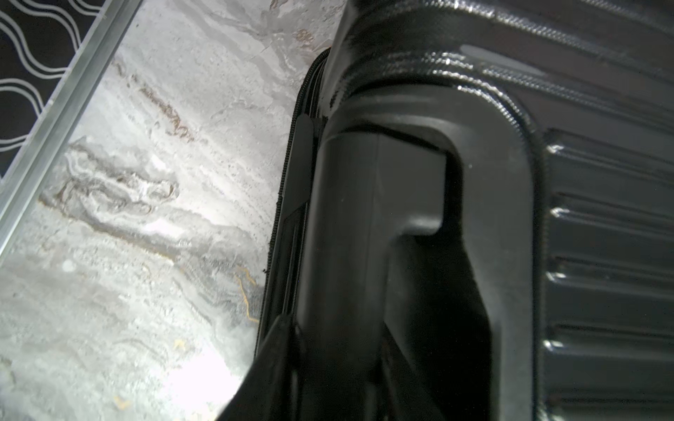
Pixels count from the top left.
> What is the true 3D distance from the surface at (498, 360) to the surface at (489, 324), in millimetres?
11 mm
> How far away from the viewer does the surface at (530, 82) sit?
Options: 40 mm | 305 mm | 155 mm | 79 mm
79 mm
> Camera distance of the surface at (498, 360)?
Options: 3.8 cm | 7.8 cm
7.8 cm
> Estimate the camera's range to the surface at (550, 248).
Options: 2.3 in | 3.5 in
3.5 in
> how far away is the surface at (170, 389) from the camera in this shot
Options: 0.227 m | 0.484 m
0.227 m
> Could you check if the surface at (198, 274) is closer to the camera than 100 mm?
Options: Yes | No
No
